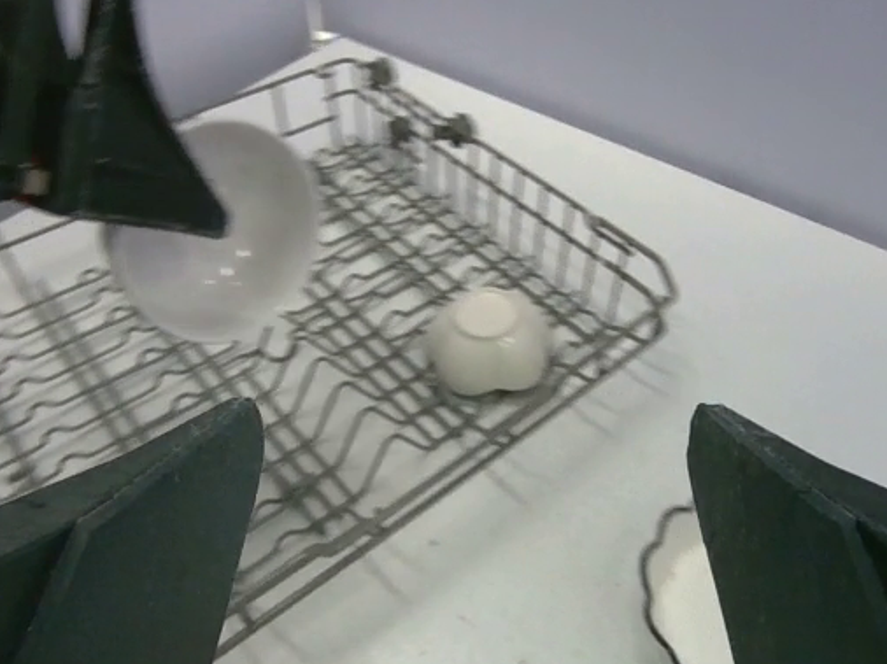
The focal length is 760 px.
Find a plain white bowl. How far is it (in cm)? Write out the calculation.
Position in the image: (207, 286)
Edge pixels: (152, 321), (292, 147)
Apparent size = √((292 - 152)² + (321 - 147)²) = 223 px
Real size ≈ 10.9 cm
Depth = focal length · real size / apparent size = 760 · 10.9 / 223 = 37.1 cm
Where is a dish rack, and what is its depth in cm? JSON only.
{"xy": [42, 379], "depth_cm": 57.1}
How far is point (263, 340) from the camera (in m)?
0.608
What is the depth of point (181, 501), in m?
0.108
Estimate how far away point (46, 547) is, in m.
0.076
